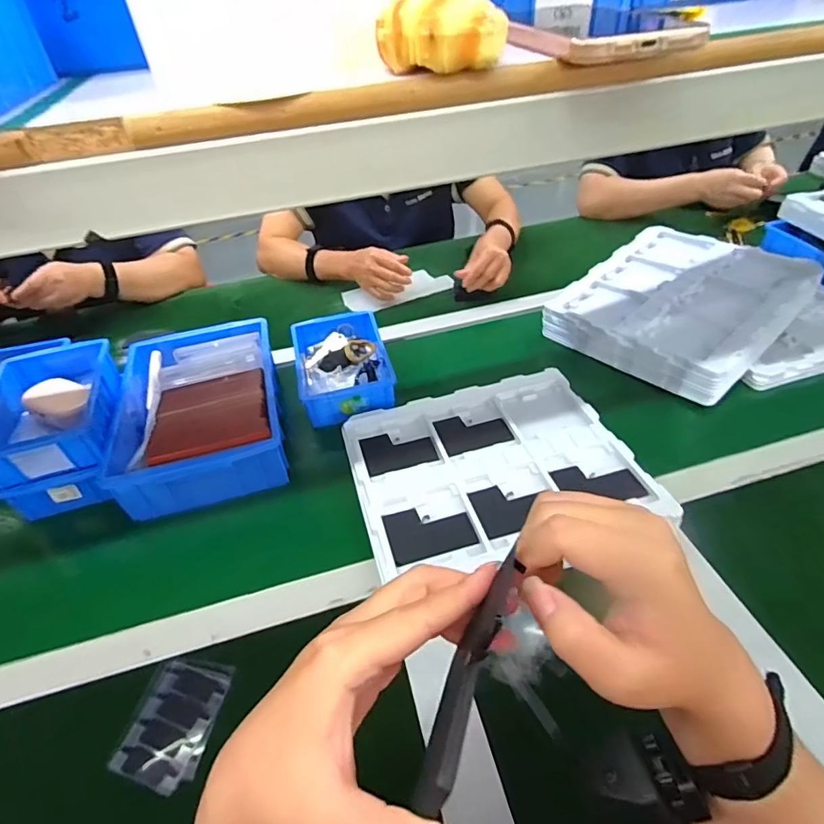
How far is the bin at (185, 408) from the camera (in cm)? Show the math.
Opposite edges: (196, 329), (196, 510)
Physical span ≈ 25.3 cm
Apparent span = 510 - 329 = 181 px
Focal length ≈ 490 px
Distance = focal length × physical span / apparent span = 490 × 25.3 / 181 = 68.5 cm
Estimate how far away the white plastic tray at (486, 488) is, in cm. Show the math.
Opposite edges: (378, 572), (679, 503)
Physical span ≈ 37.9 cm
Apparent span = √((679 - 378)² + (572 - 503)²) = 309 px
Distance = focal length × physical span / apparent span = 490 × 37.9 / 309 = 60.1 cm
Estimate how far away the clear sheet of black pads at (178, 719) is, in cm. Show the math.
Opposite edges: (205, 661), (145, 788)
Physical span ≈ 12.3 cm
Apparent span = √((205 - 145)² + (788 - 661)²) = 140 px
Distance = focal length × physical span / apparent span = 490 × 12.3 / 140 = 43.0 cm
